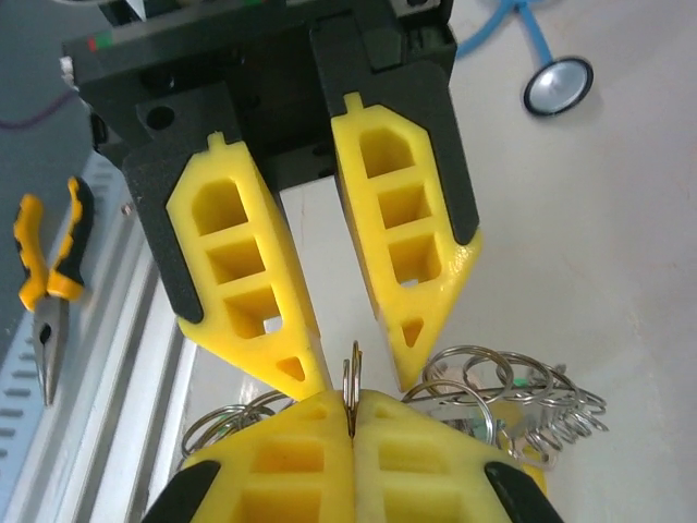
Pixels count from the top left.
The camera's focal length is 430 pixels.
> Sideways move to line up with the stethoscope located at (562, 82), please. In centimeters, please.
right: 14.6 cm
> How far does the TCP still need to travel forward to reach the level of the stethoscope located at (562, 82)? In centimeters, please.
25.1 cm
